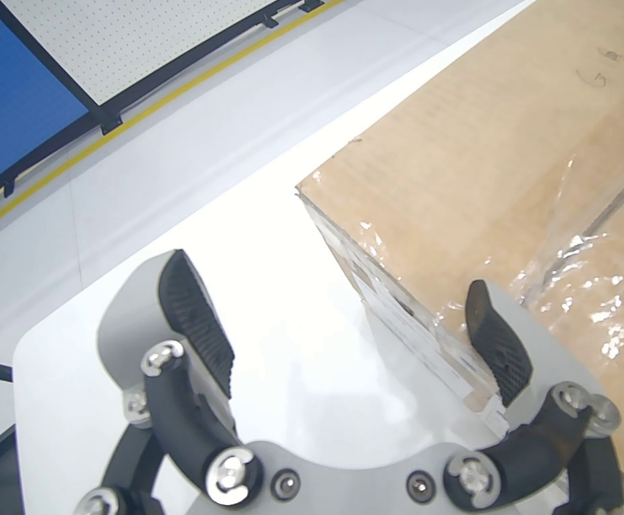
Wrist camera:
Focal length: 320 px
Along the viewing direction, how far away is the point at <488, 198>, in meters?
~0.134 meters
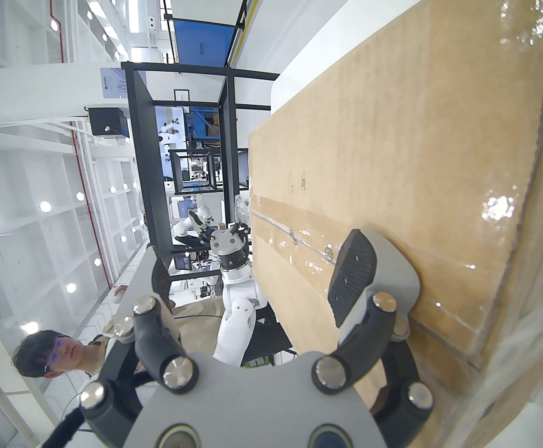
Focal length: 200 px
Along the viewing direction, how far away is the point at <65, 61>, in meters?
~2.873 meters
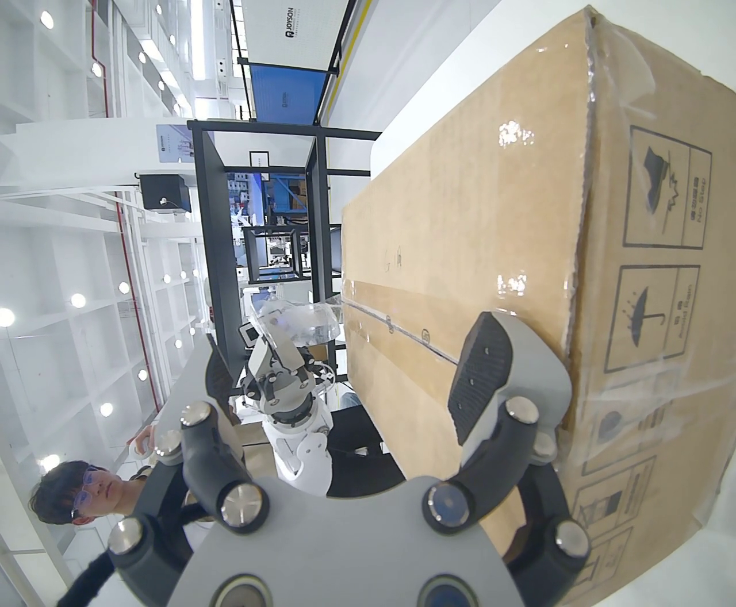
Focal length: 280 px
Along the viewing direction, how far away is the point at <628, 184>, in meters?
~0.072 meters
